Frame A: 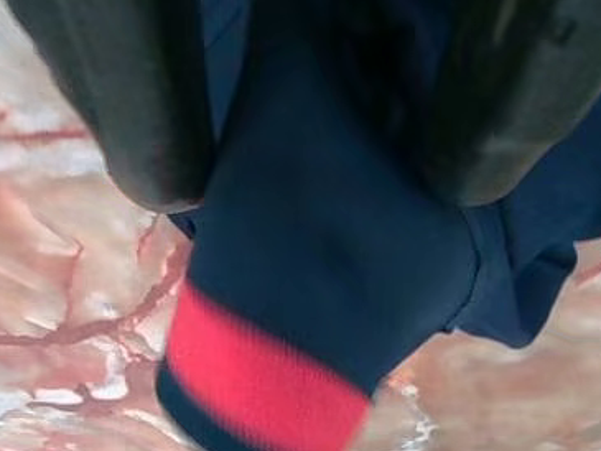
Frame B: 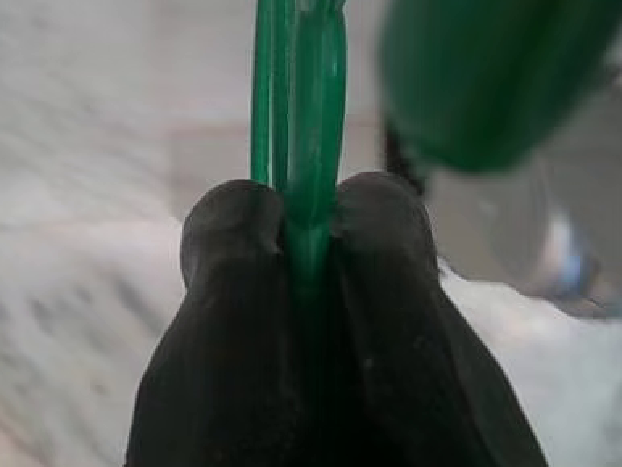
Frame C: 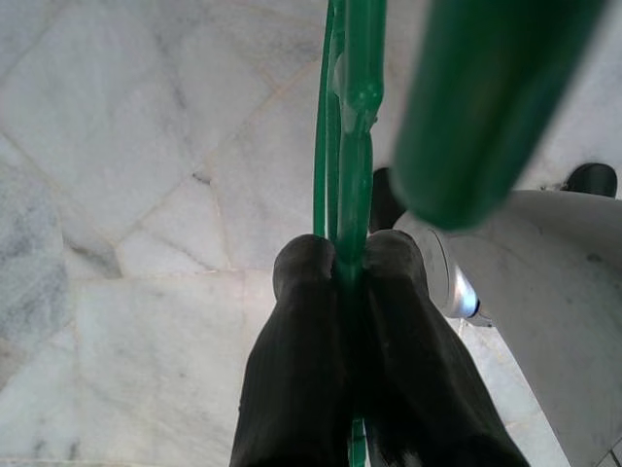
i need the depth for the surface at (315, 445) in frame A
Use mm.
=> 89 mm from the camera.
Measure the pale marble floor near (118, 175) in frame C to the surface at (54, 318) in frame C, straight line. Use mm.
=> 300 mm
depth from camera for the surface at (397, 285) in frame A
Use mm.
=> About 98 mm from the camera.
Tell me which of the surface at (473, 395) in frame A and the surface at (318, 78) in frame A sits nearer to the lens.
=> The surface at (318, 78) in frame A sits closer.
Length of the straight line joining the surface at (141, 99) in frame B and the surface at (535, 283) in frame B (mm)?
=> Straight line: 425 mm.
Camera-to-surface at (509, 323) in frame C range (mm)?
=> Depth: 193 mm.
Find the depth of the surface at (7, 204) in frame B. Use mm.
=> 615 mm from the camera.
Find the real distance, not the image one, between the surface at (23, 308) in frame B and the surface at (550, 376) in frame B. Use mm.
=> 535 mm
